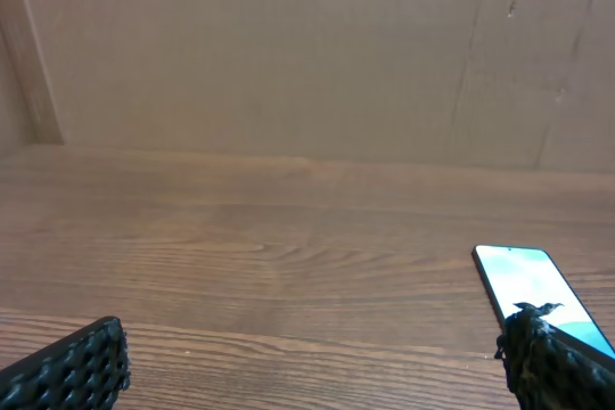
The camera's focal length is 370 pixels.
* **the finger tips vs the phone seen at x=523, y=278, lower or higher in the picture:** Lower
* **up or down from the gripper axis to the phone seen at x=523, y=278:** Down
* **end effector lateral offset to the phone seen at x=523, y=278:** Right: 21.1 centimeters
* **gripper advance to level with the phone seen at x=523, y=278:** 21.7 centimeters
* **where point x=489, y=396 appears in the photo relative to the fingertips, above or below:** Below
